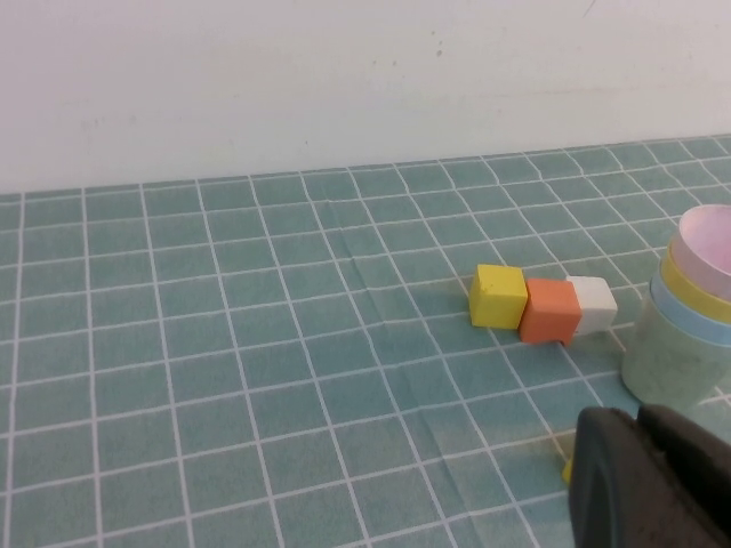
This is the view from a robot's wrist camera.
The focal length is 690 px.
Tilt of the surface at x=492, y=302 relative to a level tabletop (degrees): 89 degrees
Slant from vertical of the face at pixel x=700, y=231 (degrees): 72 degrees
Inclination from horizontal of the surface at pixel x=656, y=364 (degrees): 83 degrees
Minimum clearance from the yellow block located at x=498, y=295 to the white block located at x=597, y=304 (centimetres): 4.1 cm
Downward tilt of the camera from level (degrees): 41 degrees
